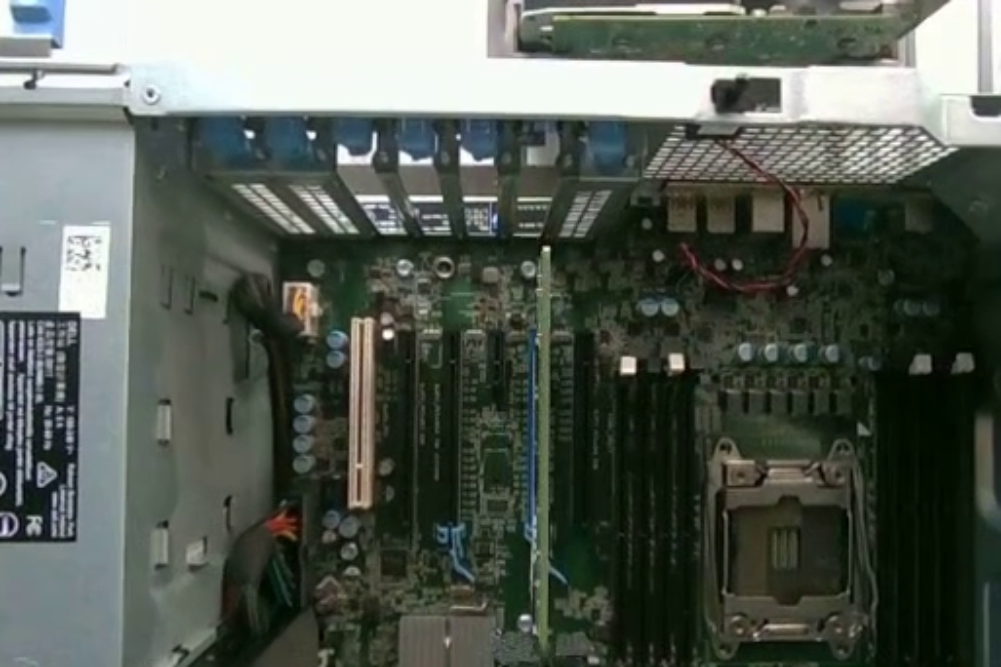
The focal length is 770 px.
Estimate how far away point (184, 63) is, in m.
0.21
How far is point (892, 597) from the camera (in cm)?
35.8
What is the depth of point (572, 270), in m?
0.36
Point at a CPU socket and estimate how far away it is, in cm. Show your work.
Location: (789, 574)
Opposite edges: (789, 461), (789, 640)
Size in pixels = 640 - 461 = 179 px
Physical size ≈ 8.3 cm
Distance from the camera = focal length · physical size / size in pixels = 770 · 8.3 / 179 = 35.7 cm
